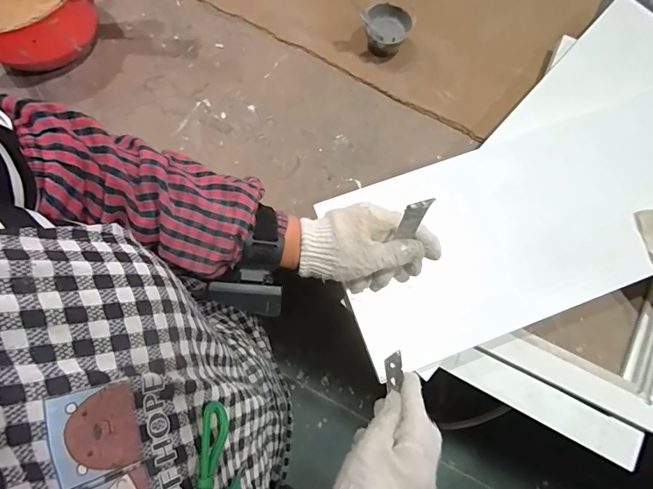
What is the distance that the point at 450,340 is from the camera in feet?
1.338

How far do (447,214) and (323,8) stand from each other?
350mm

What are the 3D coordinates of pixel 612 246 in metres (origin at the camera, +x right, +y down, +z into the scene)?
(0.317, 0.002, 0.440)

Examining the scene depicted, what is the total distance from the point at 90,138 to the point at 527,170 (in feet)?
1.437

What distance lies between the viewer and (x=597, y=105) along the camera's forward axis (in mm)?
480

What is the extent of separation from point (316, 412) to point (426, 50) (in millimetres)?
1029

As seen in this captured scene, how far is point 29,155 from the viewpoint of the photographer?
0.240m

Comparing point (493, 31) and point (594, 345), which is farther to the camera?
point (493, 31)

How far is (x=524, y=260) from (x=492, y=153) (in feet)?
0.415

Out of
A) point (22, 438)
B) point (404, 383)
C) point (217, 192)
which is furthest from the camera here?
point (404, 383)

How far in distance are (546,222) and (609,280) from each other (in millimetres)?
88

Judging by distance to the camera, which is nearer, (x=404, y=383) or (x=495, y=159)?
(x=404, y=383)

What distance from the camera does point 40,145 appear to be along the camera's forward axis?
246mm

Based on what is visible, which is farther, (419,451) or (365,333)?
(365,333)

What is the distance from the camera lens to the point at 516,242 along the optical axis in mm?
444

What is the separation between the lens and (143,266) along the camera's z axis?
0.208 meters

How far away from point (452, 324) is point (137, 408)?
12.66 inches

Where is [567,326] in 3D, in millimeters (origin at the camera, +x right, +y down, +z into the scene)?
(284, 96, 466)

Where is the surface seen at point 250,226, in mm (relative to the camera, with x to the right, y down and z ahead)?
(-66, -16, 336)

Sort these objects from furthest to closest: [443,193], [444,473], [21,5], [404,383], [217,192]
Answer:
[444,473] > [21,5] > [443,193] > [404,383] > [217,192]

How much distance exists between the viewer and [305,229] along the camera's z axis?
36.2 cm

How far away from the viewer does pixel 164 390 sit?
7.57 inches

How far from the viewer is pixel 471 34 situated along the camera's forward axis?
0.556 m
